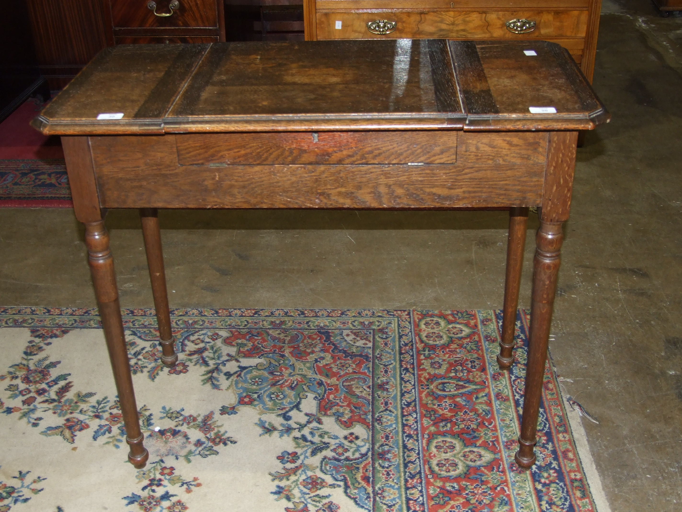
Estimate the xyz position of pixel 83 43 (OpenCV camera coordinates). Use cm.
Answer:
(-153, -127, 449)

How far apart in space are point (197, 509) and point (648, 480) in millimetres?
1210

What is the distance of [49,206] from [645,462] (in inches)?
108

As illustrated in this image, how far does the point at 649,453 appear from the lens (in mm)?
2117

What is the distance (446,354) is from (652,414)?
0.66m

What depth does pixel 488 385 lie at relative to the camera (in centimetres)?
239

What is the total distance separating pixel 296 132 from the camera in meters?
1.66

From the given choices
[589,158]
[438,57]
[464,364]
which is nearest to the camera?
[438,57]

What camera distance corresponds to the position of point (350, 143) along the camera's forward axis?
166cm

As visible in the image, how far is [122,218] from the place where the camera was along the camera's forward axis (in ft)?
11.1

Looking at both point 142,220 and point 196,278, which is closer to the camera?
point 142,220

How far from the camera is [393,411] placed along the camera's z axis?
2.28 metres

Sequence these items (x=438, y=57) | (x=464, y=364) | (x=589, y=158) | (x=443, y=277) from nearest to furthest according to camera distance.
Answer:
(x=438, y=57) → (x=464, y=364) → (x=443, y=277) → (x=589, y=158)

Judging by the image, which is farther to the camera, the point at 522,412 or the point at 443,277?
the point at 443,277

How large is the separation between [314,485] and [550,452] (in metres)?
0.67

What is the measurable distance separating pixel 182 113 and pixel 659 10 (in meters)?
5.93

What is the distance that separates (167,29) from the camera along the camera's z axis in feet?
11.4

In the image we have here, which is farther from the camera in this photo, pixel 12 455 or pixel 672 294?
pixel 672 294

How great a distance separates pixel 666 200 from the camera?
3.47m

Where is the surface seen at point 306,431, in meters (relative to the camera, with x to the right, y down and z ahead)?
(-0.10, 0.52, 2.21)

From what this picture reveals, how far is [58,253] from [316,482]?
67.3 inches

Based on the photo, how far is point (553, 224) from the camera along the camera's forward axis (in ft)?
5.63

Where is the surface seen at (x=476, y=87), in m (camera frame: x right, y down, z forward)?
(0.31, -0.39, 1.75)
